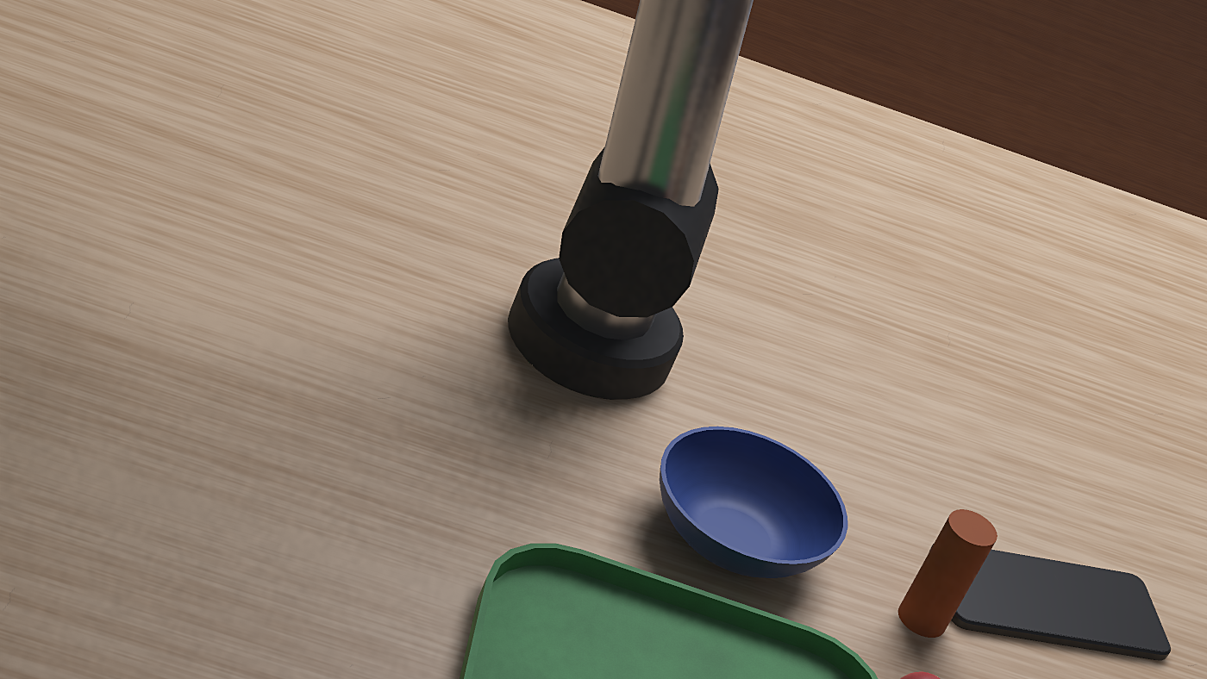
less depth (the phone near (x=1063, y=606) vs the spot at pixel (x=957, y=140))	phone near (x=1063, y=606)
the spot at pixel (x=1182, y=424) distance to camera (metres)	2.00
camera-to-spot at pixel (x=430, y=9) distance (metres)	2.11
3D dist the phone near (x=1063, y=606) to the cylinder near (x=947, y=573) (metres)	0.13
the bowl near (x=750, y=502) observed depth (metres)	1.74
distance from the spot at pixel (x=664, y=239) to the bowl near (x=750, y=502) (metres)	0.18
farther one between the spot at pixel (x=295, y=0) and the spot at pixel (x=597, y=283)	spot at pixel (x=295, y=0)
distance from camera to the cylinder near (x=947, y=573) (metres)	1.67
